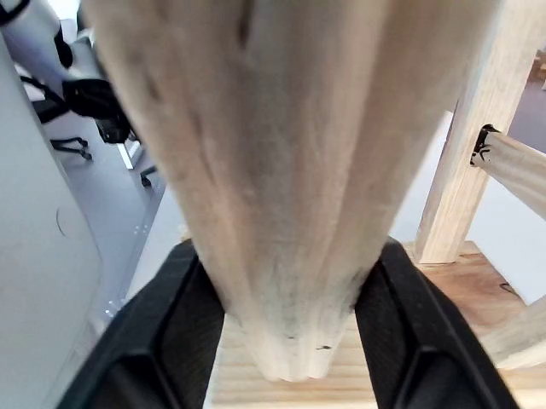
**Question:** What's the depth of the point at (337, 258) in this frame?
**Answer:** 0.061 metres

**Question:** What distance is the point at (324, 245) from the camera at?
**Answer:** 0.058 metres

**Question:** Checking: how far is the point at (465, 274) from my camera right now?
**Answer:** 0.220 metres

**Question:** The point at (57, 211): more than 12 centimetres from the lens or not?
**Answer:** Yes

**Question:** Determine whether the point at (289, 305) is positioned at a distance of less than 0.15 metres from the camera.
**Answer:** Yes

